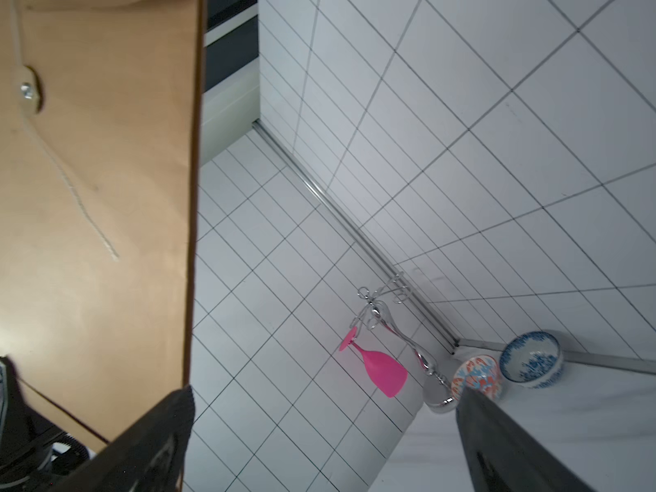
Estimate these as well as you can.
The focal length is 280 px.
Query: What is the depth value of the blue-and-white ceramic bowl at (x=533, y=360)? A rough figure will do.
Result: 58cm
Query: What is the depth value of the spot at pixel (x=590, y=220)? A rough figure will do.
Result: 37cm
Query: What is the depth value of the glossy pink goblet at (x=379, y=370)? A rough figure will do.
Result: 71cm
Query: What is the depth value of the spot at pixel (x=420, y=422)? A rough figure will do.
Result: 74cm
Query: What is the depth value of the red-and-blue patterned bowl at (x=477, y=377)? A rough figure will do.
Result: 66cm
